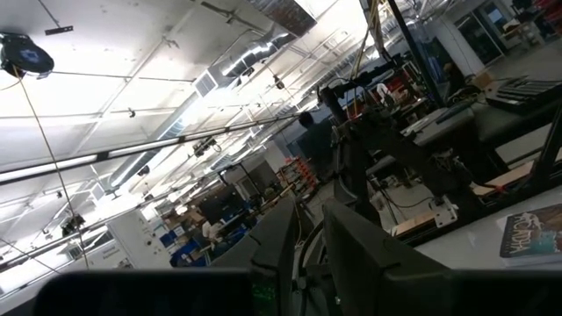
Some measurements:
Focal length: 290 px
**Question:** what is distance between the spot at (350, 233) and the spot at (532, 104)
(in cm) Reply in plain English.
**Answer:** Around 150.9 cm.

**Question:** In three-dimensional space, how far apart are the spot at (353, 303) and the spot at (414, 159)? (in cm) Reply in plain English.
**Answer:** Looks like 59.6 cm.

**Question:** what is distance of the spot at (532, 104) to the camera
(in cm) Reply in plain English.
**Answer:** The spot at (532, 104) sits about 116.4 cm away.

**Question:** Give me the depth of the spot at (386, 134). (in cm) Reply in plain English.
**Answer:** It's roughly 56.1 cm from the lens.

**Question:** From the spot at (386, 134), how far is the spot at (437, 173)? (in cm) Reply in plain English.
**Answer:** approx 18.1 cm

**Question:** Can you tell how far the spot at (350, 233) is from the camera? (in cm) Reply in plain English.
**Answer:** I'd say 7.5 cm.

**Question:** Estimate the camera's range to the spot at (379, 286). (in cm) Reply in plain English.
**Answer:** Roughly 5.8 cm from the viewpoint.

